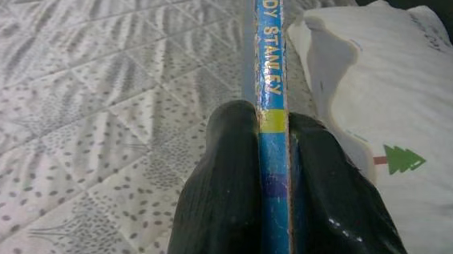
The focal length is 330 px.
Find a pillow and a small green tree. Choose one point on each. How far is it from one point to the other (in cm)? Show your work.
Pillow: at (413, 114), depth ≈ 44.1 cm
Small green tree: at (402, 160), depth ≈ 40.7 cm
Gap in the image plane ≈ 6.4 cm
Depth gap = 44.1 - 40.7 = 3.4 cm
Distance = √(gap in the image plane² + depth gap²) = √(6.4² + 3.4²) = 7.2 cm
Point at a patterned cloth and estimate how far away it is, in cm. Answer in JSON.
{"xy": [115, 2], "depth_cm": 65.9}
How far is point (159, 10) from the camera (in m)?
0.687
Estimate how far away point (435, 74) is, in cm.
49.1
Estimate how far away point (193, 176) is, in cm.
7.0
